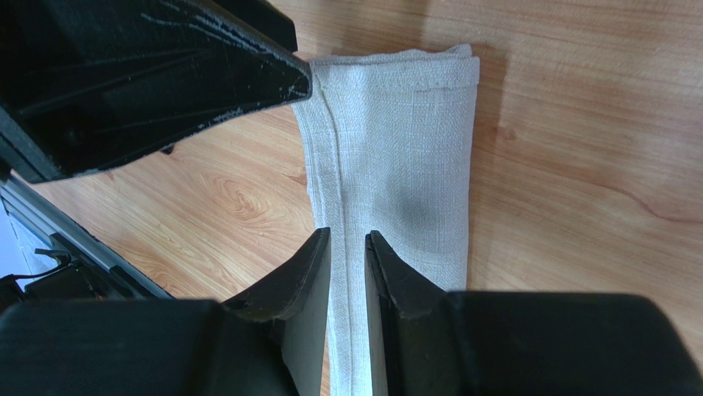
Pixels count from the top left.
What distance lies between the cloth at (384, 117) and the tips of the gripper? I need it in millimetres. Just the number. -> 55
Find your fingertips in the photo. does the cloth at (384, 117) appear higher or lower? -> higher
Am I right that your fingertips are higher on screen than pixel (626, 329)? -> yes
